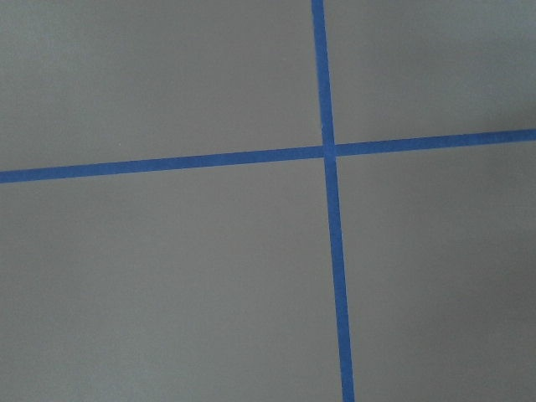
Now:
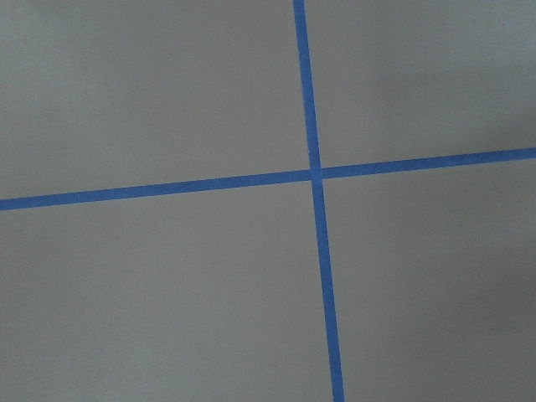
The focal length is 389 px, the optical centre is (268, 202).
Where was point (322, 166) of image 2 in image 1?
[336, 142]
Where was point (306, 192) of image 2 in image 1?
[319, 170]
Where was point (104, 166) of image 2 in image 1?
[99, 138]
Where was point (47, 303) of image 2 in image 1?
[37, 285]
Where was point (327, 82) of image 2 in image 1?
[343, 51]
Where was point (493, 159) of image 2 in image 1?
[519, 138]
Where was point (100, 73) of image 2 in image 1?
[96, 36]
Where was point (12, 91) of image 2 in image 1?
out of view
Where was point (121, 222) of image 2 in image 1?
[117, 199]
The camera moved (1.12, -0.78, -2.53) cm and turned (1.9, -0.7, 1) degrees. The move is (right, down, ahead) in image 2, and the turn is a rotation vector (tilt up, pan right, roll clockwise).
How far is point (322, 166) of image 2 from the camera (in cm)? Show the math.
Match in image 1: (336, 142)
Lens distortion: small
Corrected for the turn = (336, 142) rotated by (-1.9, 0.7, -1) degrees = (340, 154)
Disparity in x = 340 − 322 = 18 px
Pixels from centre = 340 − 268 = 72 px
Depth = (focal length × move right − pixels from centre × move ahead) / disparity = (389 × 1.12 − 72 × (-2.53)) / 18 = (435.68 − (-182.16)) / 18 = 617.84 / 18 = 34.3 cm
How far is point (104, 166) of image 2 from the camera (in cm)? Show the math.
Match in image 1: (99, 138)
Lens distortion: small
Corrected for the turn = (99, 138) rotated by (-1.9, 0.7, -1) degrees = (104, 154)
Disparity in y = 154 − 166 = -12 px
Pixels from centre = 154 − 202 = -48 px
Depth = (focal length × move down − pixels from centre × move ahead) / disparity = (389 × (-0.78) − (-48) × (-2.53)) / (-12) = (-303.42 − 121.44) / (-12) = -424.86 / (-12) = 35.4 cm
